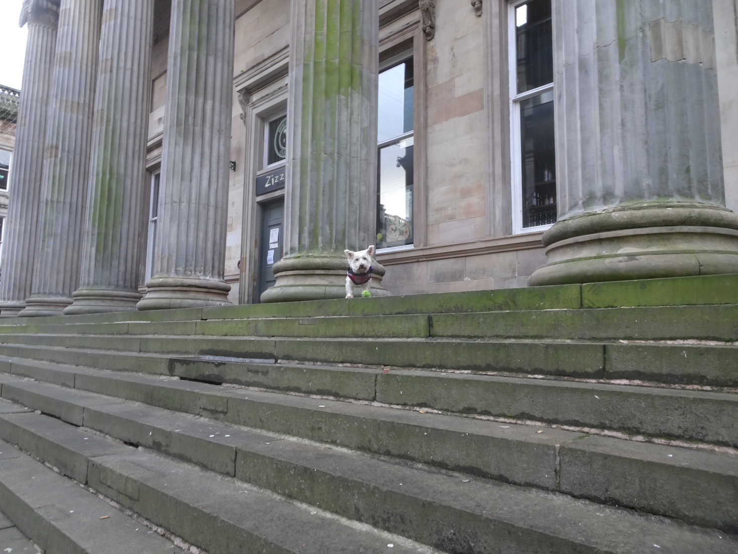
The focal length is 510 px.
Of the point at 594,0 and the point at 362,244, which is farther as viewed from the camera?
the point at 362,244

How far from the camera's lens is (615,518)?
74.0 inches

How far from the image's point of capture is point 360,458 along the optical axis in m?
2.81

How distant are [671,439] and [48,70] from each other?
18.6 meters

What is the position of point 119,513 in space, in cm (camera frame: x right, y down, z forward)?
(-156, 147, 321)

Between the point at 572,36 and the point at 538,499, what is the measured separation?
3530mm

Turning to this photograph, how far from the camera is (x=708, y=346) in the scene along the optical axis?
2.42 metres

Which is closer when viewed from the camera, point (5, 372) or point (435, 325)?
point (435, 325)

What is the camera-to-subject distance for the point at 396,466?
2617mm

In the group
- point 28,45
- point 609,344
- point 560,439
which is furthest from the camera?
point 28,45

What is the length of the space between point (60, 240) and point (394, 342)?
11.6 metres

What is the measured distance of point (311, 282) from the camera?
612 cm

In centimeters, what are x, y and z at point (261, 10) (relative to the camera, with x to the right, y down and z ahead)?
(-284, -706, 1364)

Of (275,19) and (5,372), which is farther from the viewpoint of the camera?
(275,19)

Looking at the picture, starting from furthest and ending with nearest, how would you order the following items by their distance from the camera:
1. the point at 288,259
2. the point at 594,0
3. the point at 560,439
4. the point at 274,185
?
the point at 274,185 > the point at 288,259 > the point at 594,0 > the point at 560,439

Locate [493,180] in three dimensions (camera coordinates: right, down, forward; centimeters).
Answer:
(202, -157, 832)

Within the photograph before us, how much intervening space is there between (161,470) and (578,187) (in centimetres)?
359

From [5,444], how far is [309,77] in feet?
17.5

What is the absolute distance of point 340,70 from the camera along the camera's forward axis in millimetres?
6562

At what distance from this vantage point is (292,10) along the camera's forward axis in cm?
709

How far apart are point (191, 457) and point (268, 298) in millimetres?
2906

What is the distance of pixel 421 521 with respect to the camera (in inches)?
83.9

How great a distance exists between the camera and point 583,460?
6.74ft
